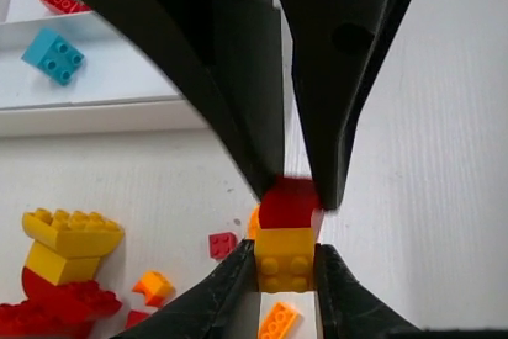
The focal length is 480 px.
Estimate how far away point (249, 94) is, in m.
0.114
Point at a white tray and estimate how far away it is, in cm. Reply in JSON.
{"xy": [67, 117], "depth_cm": 35.7}
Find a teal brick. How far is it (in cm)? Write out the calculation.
Location: (53, 54)
Opposite edges: (43, 72), (65, 41)
Span in pixels = √((65 - 43)² + (72 - 41)²) = 38 px
Real span ≈ 3.0 cm
Distance from the camera = focal length × real span / span in pixels = 480 × 3.0 / 38 = 37.9 cm
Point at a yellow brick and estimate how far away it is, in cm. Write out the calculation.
Location: (286, 255)
Opposite edges: (284, 228), (284, 290)
Span in pixels = 290 - 228 = 62 px
Real span ≈ 1.7 cm
Distance from the camera = focal length × real span / span in pixels = 480 × 1.7 / 62 = 13.2 cm
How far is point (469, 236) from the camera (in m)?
0.303
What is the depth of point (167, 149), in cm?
36.6
